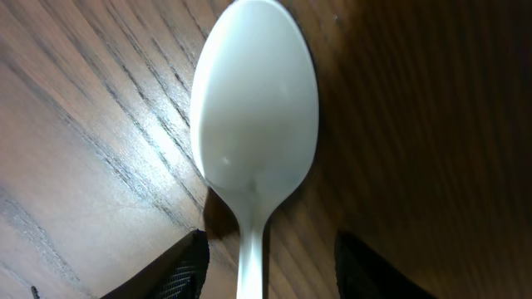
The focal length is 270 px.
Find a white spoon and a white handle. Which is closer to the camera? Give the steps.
White spoon: at (253, 102), depth ≈ 7.8 cm
White handle: at (250, 264), depth ≈ 10.4 cm
Compare the depths: 7.8 < 10.4
Closer: white spoon
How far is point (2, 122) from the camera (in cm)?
8.3
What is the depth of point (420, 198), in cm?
9.3
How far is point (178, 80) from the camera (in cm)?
7.7
